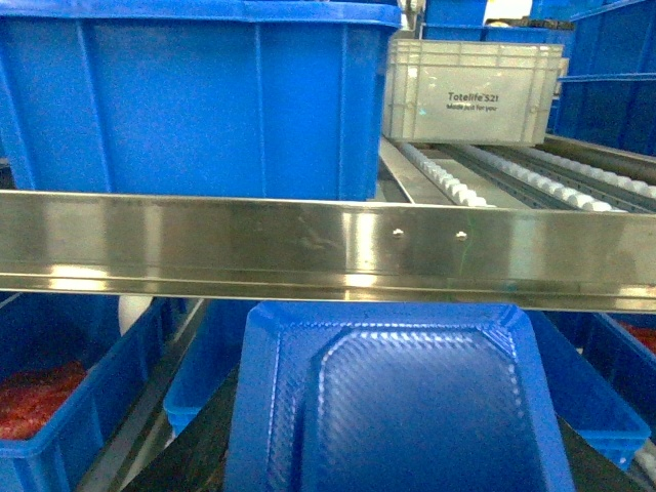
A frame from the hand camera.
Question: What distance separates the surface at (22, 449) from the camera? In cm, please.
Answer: Roughly 56.8 centimetres.

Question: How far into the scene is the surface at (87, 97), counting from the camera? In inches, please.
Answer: Depth: 12.7 inches.

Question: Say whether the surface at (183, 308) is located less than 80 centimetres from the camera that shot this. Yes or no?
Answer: no

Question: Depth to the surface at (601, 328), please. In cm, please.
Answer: 100.2 centimetres, roughly.

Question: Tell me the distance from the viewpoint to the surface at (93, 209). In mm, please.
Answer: The surface at (93, 209) sits about 333 millimetres away.

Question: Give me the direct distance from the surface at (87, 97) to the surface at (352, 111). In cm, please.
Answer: Just about 20.7 centimetres.

